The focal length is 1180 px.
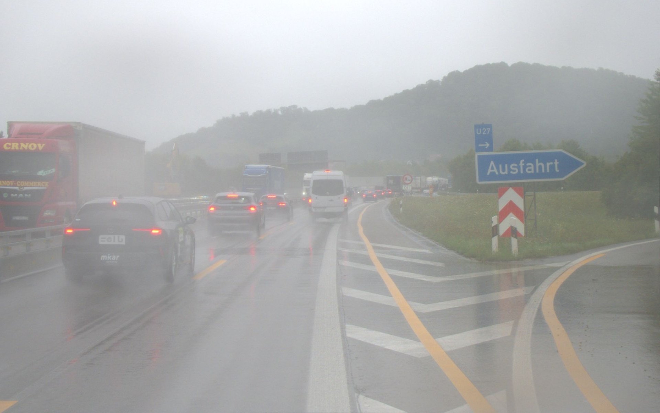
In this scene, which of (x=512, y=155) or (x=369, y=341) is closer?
(x=369, y=341)

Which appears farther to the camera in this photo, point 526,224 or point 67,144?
point 67,144

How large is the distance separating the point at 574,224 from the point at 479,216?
7.44 ft

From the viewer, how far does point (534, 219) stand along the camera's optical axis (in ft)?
93.3

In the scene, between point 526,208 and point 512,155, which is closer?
point 526,208

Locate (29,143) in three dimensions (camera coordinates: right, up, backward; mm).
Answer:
(-10314, 2034, -40708)

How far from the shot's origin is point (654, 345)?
2757cm

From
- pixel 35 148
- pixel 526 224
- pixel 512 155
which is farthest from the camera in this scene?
pixel 35 148

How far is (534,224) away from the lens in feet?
93.2

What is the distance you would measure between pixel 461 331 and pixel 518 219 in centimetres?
302

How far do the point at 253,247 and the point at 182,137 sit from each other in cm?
2103

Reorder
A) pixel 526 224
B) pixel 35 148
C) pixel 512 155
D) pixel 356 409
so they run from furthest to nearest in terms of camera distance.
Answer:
pixel 35 148 > pixel 512 155 > pixel 526 224 > pixel 356 409

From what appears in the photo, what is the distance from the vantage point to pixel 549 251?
92.5 ft

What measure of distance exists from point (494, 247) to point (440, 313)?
205 cm

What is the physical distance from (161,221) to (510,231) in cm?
1280

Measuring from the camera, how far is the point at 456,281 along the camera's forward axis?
93.9 feet

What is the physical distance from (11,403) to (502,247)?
21199 millimetres

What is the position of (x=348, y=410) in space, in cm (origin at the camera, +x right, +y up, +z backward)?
(15, -146, -836)

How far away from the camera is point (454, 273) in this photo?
2864 cm

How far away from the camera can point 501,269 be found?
1122 inches

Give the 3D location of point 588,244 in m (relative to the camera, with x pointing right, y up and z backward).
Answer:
(6.72, -1.08, -30.35)

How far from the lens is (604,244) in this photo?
102ft

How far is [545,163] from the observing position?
120 ft
